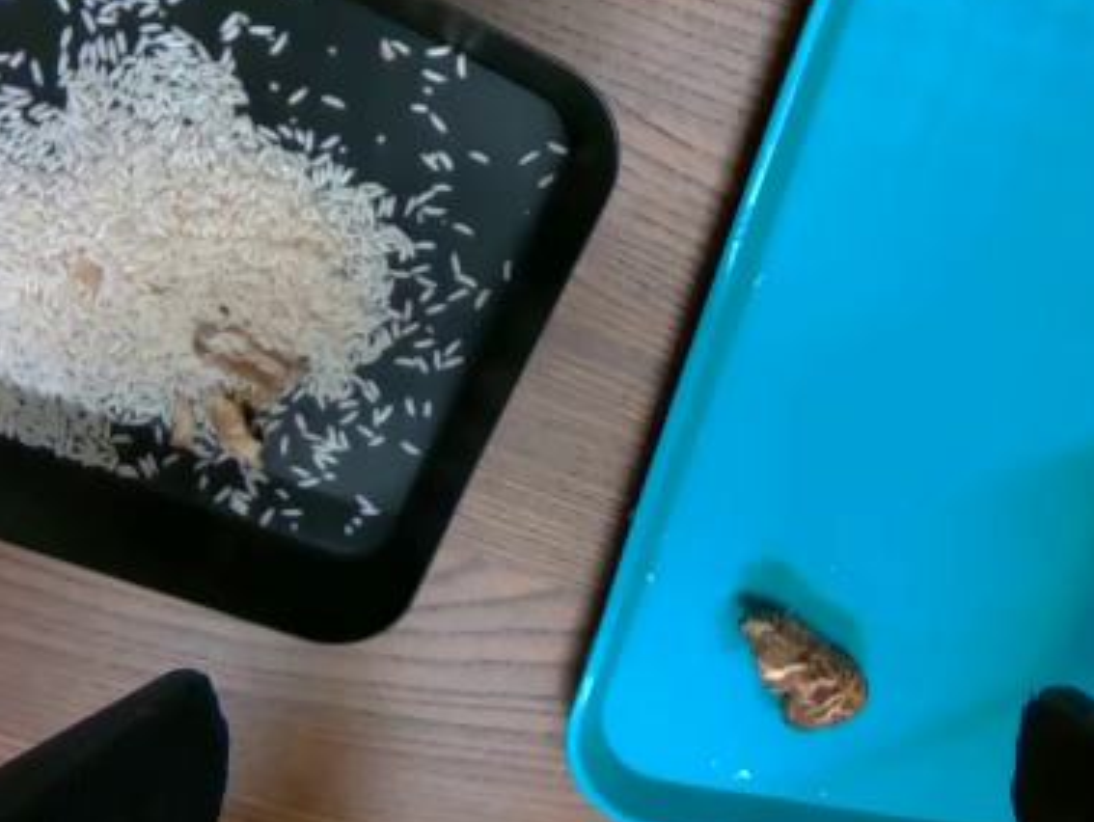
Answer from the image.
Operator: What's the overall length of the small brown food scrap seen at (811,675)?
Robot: 4.9 centimetres
